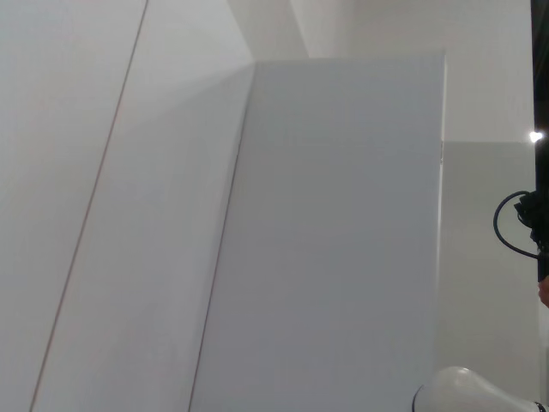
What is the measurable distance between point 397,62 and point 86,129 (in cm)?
66.5

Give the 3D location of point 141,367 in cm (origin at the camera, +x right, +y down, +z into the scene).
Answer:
(-17.9, 22.5, 74.3)

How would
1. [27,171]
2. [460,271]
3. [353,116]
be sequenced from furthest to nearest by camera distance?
1. [460,271]
2. [353,116]
3. [27,171]

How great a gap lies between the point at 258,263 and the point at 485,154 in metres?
1.411

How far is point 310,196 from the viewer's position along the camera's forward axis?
0.980 m

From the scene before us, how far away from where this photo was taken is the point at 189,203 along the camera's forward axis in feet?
2.850

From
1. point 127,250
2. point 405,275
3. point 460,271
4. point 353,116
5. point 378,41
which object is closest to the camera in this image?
point 127,250

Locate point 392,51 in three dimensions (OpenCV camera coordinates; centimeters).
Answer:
(54.7, -69.8, 232.8)

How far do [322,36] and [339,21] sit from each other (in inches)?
12.68

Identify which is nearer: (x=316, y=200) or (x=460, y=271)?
(x=316, y=200)

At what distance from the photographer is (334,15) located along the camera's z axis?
6.805ft

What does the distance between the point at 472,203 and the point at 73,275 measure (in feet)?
5.554

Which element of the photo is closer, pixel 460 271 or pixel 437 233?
pixel 437 233

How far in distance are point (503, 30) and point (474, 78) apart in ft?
0.846

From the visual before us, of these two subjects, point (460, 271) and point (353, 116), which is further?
point (460, 271)

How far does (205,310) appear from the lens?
0.937 m

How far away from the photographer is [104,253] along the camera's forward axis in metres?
0.658

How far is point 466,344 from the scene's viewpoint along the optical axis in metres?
1.795

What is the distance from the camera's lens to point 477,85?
2.151m

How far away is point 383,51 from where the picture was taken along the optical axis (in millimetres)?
2338

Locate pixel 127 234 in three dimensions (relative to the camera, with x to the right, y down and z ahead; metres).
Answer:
(-0.190, 0.035, 0.704)

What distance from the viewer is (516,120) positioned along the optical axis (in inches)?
80.70

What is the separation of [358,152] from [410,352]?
1.226 feet
